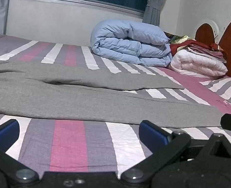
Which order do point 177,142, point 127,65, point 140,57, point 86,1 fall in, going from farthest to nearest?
point 86,1 > point 140,57 > point 127,65 > point 177,142

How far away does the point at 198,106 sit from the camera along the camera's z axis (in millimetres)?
637

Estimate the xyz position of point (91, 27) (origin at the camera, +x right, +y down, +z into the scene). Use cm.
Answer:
(-24.6, -71.7, 188.4)

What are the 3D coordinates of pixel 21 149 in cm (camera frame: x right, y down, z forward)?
(-14.5, 9.1, 25.4)

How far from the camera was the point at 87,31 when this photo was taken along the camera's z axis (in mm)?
1881

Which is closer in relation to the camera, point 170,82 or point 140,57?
point 170,82

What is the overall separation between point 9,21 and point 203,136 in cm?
195.5

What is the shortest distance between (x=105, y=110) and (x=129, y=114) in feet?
0.208

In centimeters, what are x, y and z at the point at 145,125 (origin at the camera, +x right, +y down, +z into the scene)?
(2.3, 2.3, 13.2)

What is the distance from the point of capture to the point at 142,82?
75.3cm

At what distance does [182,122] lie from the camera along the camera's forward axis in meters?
0.489

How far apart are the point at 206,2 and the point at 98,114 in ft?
5.987

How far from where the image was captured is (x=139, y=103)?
0.550m

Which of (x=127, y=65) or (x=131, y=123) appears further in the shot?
(x=127, y=65)

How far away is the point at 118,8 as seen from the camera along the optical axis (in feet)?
6.280

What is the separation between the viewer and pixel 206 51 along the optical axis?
1230 mm

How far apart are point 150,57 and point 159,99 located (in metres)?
0.646

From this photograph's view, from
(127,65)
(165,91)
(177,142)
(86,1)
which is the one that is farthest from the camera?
(86,1)

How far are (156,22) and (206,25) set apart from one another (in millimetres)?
609

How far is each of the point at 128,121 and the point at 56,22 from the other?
167.9 centimetres

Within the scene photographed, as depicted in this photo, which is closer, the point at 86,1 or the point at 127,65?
the point at 127,65

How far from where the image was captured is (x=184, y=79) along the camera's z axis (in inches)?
40.79

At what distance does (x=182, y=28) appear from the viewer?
200.1 centimetres
